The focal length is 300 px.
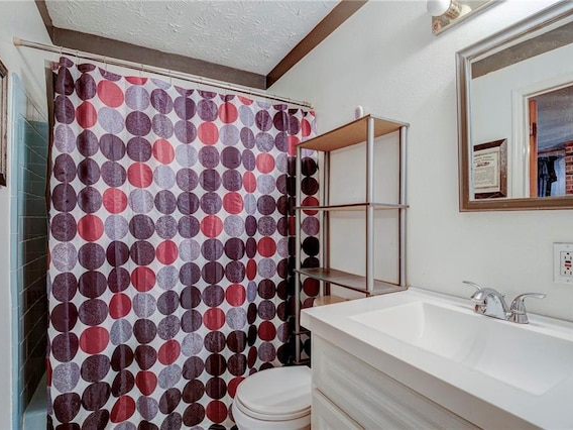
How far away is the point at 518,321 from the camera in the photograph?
0.84 metres

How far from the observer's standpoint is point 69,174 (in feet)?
4.55

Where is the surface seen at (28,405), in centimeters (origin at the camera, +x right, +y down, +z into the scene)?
(-119, 88, 145)

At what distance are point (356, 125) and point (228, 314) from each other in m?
1.20

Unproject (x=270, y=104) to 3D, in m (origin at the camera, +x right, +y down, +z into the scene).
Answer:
(-0.09, -0.67, 1.84)

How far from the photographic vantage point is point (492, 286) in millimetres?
988

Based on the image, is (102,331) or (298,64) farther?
(298,64)

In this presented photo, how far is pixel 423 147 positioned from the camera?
4.07ft

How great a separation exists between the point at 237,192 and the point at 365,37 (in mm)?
1068

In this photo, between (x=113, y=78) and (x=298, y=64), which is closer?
(x=113, y=78)

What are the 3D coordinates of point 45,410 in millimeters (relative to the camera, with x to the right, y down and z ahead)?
(-1094, 891, 1428)

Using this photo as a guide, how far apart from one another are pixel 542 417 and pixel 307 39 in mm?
2160

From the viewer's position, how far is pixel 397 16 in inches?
53.6

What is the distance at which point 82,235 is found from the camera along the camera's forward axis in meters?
1.41

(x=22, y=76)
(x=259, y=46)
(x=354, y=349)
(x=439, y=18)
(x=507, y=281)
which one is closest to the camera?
(x=354, y=349)

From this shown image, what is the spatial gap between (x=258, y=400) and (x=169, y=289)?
0.69 m

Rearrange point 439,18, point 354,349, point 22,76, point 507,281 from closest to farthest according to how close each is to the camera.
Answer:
point 354,349 < point 507,281 < point 439,18 < point 22,76

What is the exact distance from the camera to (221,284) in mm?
1675

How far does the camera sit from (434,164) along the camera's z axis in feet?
3.92

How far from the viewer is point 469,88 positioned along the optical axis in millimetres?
1051

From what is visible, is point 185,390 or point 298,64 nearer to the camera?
point 185,390

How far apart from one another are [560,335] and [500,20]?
99cm

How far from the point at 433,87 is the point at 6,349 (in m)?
1.93
